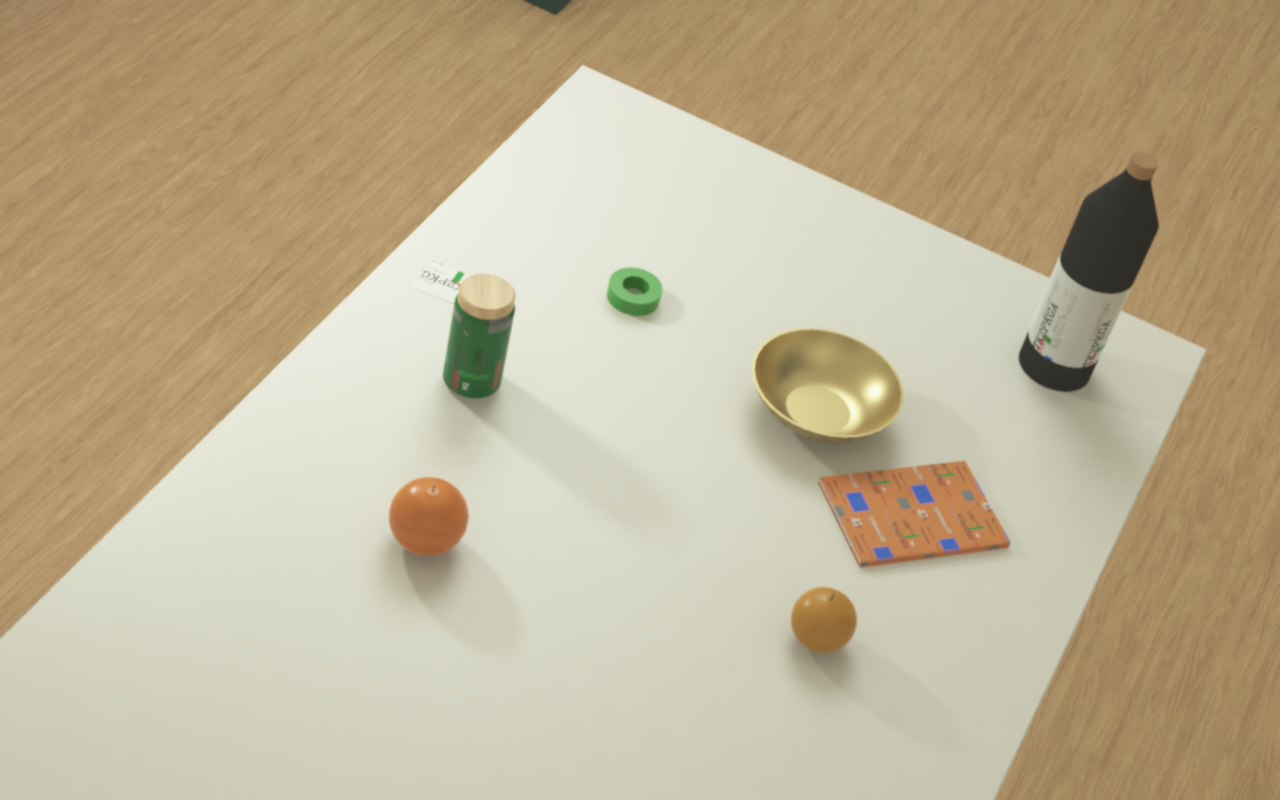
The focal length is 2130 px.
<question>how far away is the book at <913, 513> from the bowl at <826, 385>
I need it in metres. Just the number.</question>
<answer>0.20</answer>
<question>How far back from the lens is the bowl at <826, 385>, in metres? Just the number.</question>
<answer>2.41</answer>
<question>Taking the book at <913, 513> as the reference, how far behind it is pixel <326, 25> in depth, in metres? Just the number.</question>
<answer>1.96</answer>
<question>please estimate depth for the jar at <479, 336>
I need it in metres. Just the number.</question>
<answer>2.23</answer>
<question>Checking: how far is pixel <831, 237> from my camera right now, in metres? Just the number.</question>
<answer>2.62</answer>
